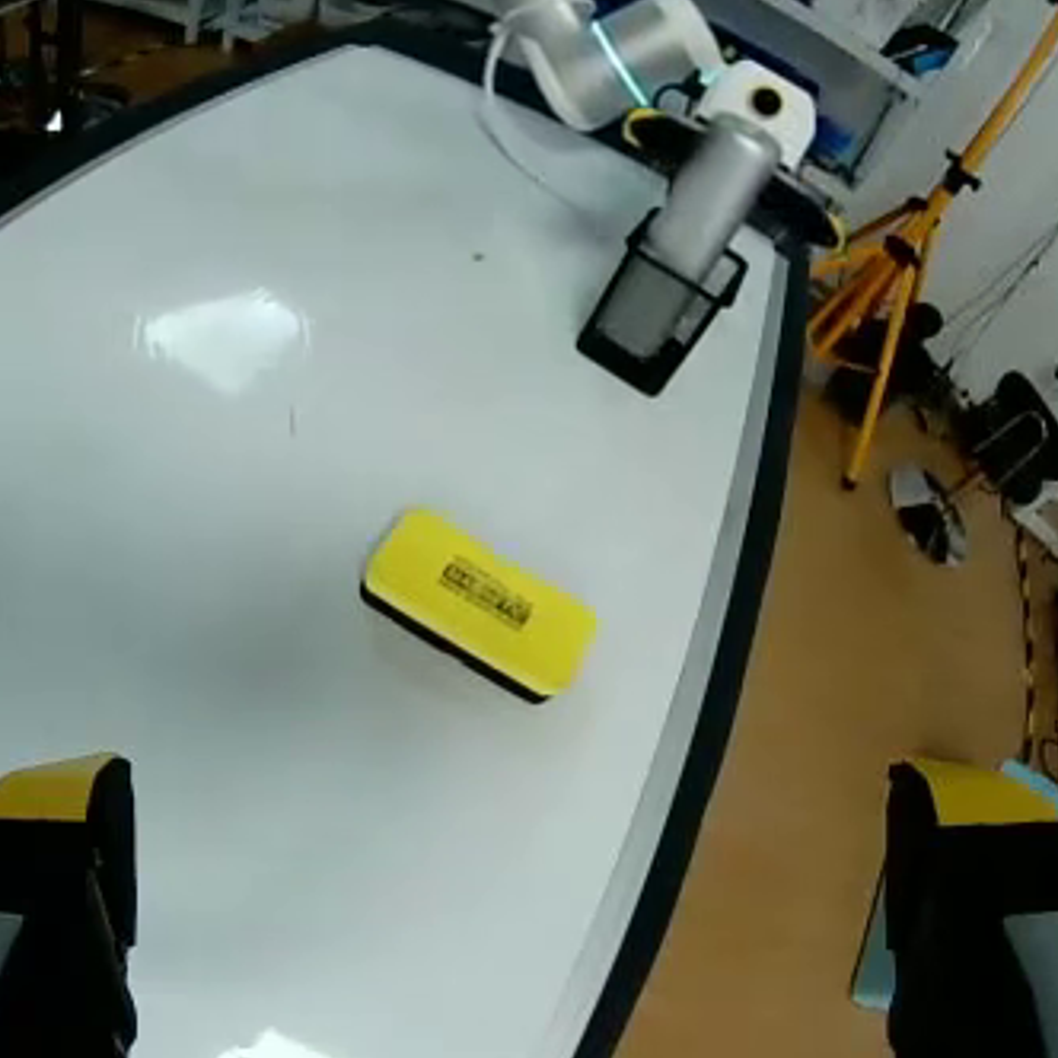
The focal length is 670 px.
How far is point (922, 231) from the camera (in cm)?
155.8
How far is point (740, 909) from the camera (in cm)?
100.8
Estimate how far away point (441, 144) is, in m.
0.594
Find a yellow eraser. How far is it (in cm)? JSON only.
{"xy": [434, 578], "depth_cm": 31.2}
